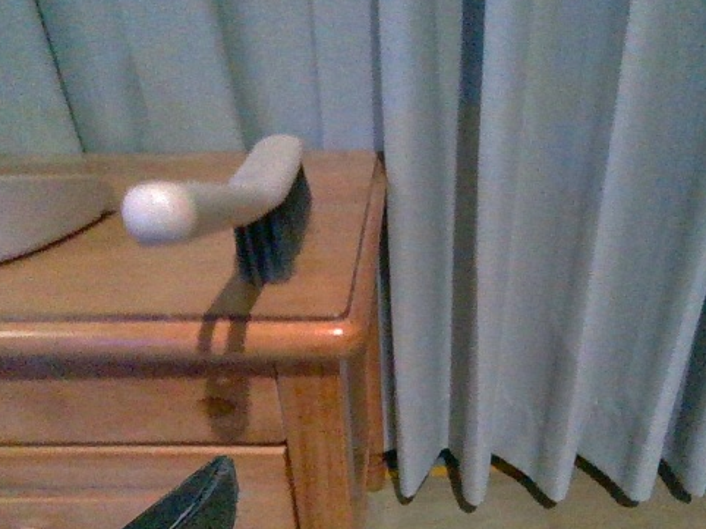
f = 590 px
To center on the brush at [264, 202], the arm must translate left.
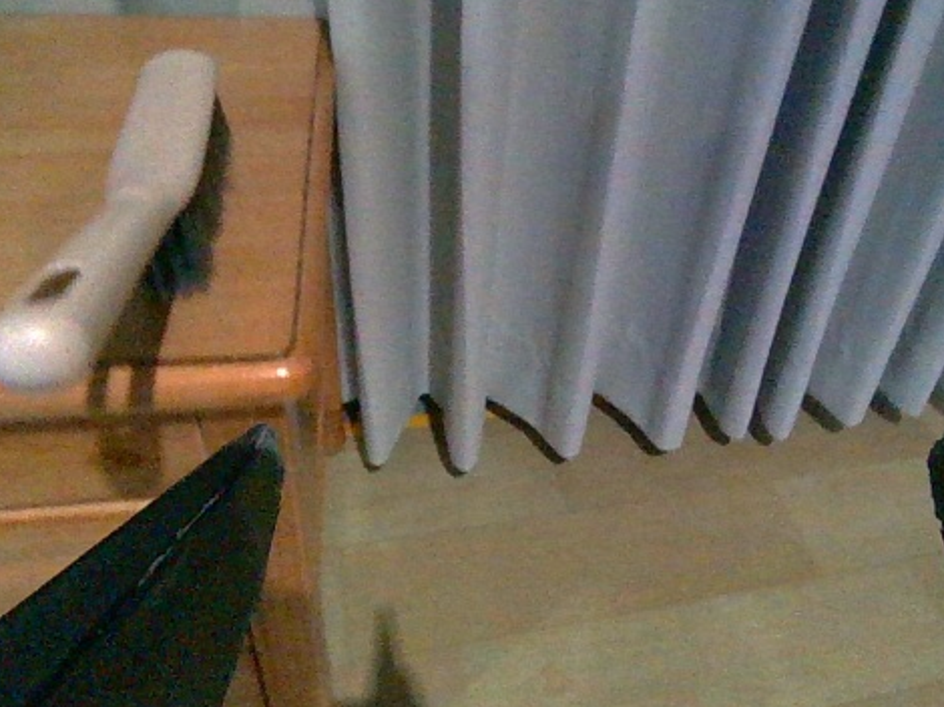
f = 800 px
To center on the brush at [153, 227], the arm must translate left.
